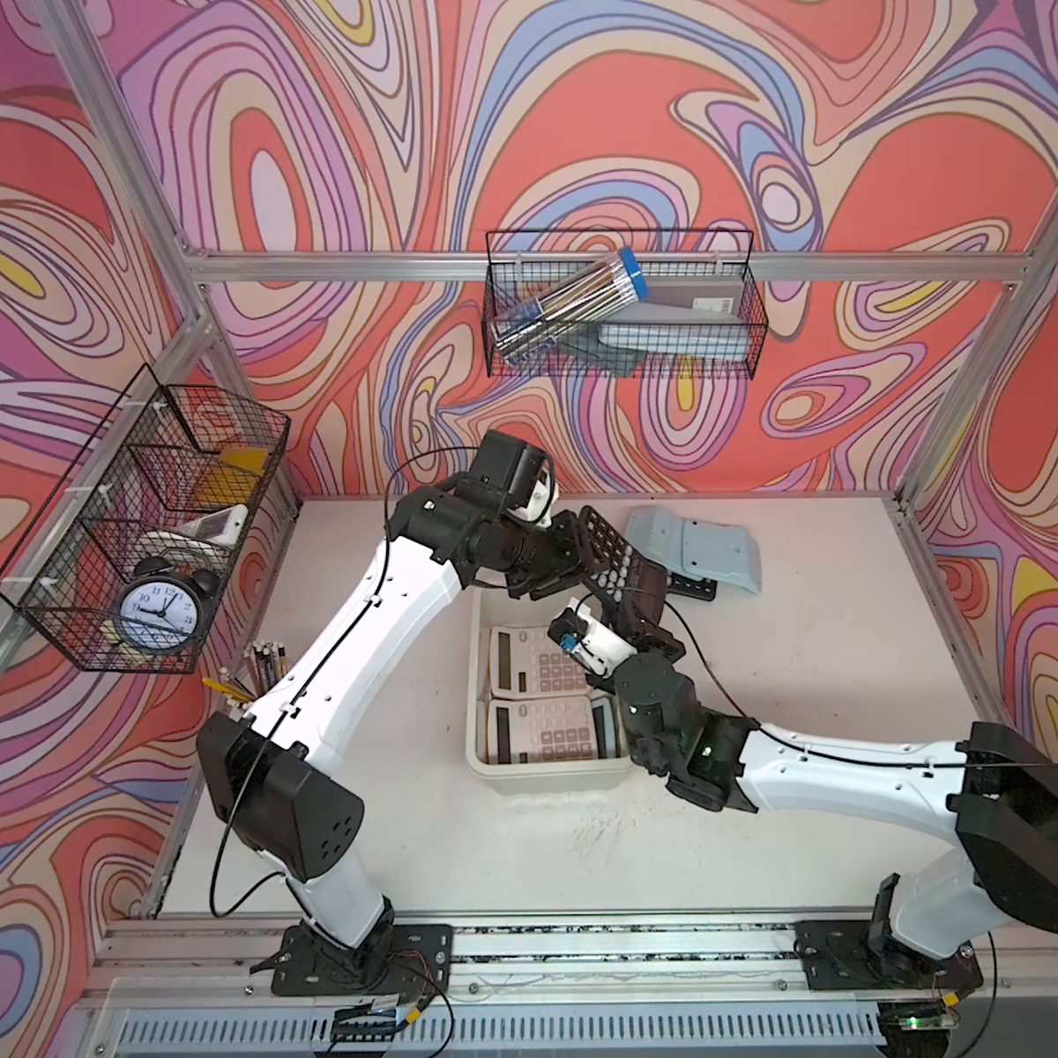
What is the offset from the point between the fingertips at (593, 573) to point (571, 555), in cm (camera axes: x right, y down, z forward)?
-2.6, -2.1, -10.3
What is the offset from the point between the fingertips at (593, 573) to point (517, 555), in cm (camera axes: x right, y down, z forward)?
-7.8, -2.1, -13.7
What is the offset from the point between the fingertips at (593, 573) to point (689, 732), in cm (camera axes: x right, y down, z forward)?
8.4, 14.6, -15.2
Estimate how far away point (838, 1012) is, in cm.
72.1
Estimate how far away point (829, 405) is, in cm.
112.5
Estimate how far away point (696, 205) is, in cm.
88.3
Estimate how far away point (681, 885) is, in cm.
80.4
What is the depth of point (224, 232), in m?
0.885
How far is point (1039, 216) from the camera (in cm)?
87.5
